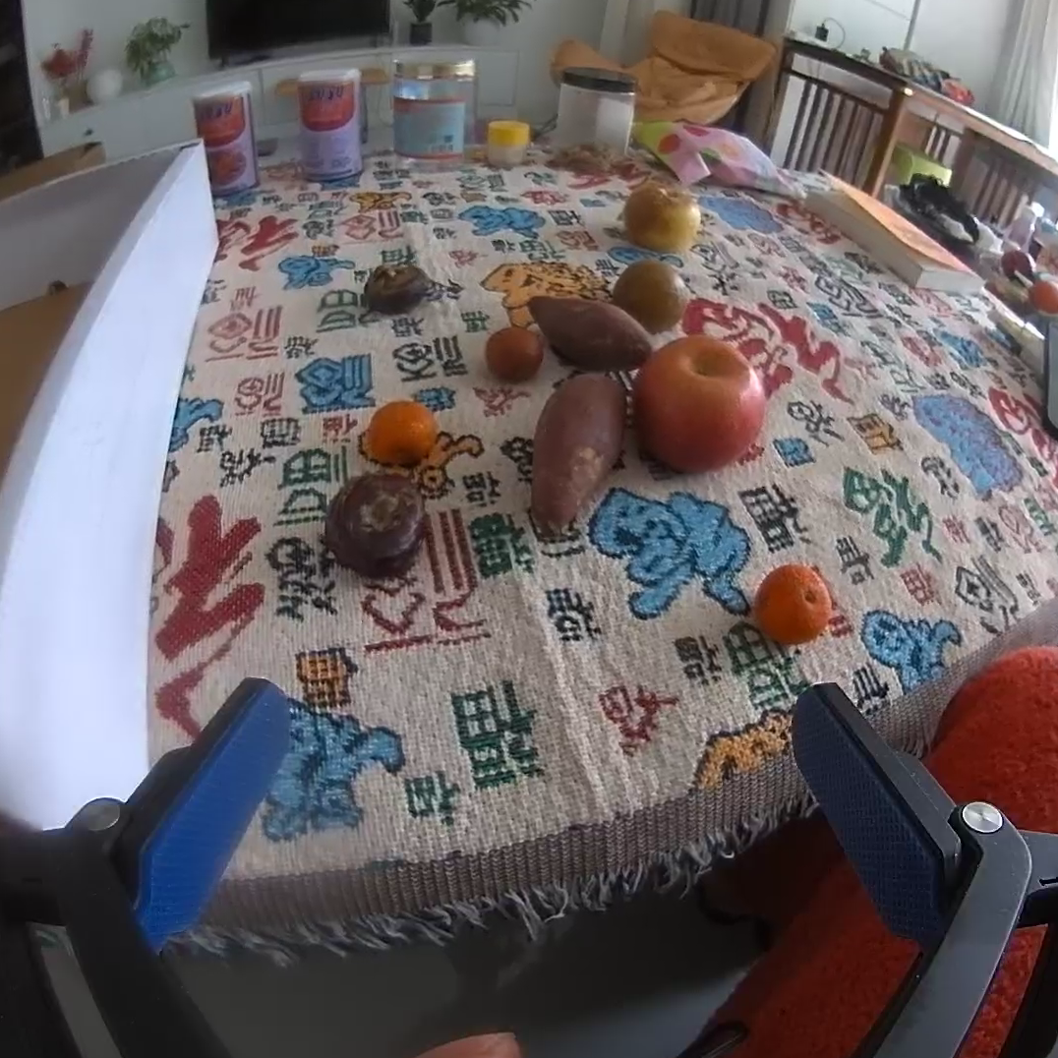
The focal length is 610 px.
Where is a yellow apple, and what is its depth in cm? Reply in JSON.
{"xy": [659, 216], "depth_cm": 44.2}
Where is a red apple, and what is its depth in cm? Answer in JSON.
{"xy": [700, 403], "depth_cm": 26.8}
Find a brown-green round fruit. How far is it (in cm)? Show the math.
Position in the image: (649, 295)
Edge pixels: (624, 270), (683, 317)
Span in pixels = √((683 − 624)² + (317 − 270)²) = 75 px
Real span ≈ 4.8 cm
Depth = focal length × real span ÷ span in pixels = 610 × 4.8 ÷ 75 = 39.0 cm
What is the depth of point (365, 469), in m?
0.285
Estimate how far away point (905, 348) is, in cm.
42.7
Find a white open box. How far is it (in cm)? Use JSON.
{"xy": [84, 492], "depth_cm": 17.3}
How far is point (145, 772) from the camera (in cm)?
17.3
